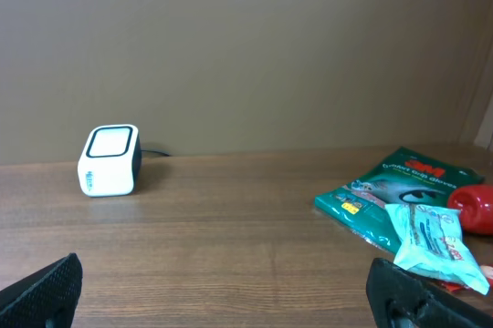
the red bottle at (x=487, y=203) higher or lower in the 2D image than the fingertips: higher
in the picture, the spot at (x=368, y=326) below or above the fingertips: below
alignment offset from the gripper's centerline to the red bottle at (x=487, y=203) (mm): right by 310, then down by 117
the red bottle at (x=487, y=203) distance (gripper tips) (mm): 401
